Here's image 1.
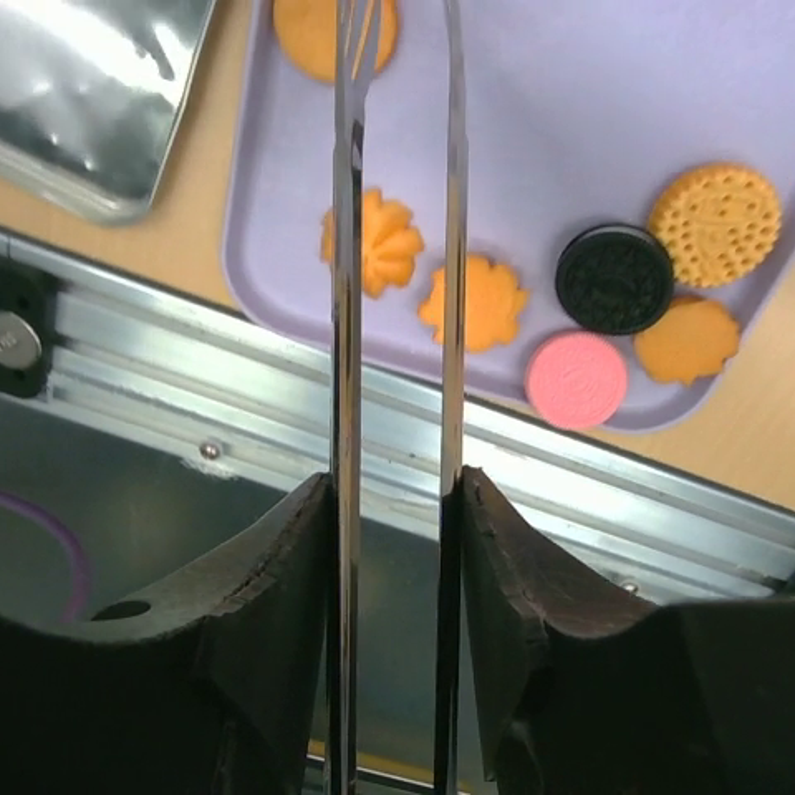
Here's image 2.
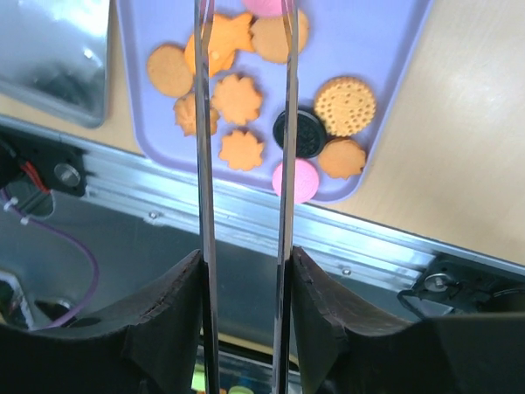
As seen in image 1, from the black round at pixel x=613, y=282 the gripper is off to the left.
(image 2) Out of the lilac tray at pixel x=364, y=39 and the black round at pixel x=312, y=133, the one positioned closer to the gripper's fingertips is the black round.
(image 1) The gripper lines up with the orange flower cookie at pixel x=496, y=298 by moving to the right.
